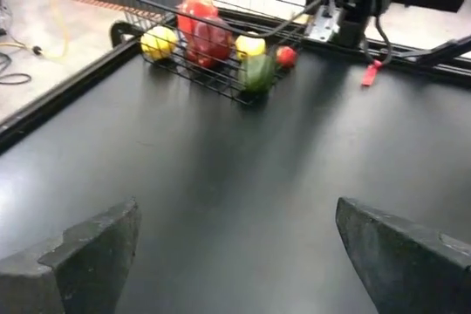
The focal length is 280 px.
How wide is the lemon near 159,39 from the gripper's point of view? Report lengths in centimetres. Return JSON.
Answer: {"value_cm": 6.6}
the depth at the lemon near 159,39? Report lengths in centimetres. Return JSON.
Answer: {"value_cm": 49.9}
